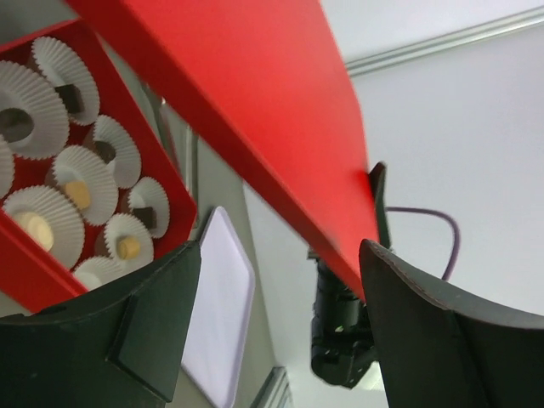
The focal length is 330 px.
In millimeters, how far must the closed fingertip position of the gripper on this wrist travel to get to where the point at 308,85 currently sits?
99

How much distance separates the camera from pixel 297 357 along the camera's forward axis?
34.66 inches

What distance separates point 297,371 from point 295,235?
1.185ft

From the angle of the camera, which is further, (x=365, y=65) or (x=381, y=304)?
(x=365, y=65)

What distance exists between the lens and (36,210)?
26.6cm

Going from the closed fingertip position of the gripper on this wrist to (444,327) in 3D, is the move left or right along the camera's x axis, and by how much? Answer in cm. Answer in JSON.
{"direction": "right", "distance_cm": 3.5}

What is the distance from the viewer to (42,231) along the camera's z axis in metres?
0.270

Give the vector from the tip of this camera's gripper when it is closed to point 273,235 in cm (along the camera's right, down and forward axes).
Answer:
(-0.9, 6.3, 74.8)

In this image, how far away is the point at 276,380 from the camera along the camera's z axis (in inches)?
31.93

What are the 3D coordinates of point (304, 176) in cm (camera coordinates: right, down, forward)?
(1.3, -1.3, 15.1)

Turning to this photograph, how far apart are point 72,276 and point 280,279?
684 millimetres

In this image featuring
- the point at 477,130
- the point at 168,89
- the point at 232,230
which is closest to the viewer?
the point at 168,89

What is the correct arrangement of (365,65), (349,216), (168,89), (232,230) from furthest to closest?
(365,65)
(232,230)
(349,216)
(168,89)

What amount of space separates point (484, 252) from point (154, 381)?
85.4 centimetres

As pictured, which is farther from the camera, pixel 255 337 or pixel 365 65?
pixel 365 65

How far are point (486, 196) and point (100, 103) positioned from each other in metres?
0.807

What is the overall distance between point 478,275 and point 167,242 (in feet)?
2.350

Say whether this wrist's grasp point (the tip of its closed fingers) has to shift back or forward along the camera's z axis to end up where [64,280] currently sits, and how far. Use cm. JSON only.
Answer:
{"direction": "forward", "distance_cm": 9.0}

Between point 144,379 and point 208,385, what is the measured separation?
47.6 centimetres

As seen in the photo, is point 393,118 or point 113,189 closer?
point 113,189

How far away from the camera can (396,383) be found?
100mm

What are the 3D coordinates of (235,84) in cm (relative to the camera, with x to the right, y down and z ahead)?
(-1.5, -4.2, 11.7)

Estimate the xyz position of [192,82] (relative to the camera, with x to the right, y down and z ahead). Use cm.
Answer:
(-2.5, -3.6, 9.7)

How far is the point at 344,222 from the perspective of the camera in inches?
7.44

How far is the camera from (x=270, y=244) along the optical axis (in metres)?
0.897

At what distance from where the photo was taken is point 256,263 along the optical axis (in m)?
0.846

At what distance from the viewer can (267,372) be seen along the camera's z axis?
0.760 metres
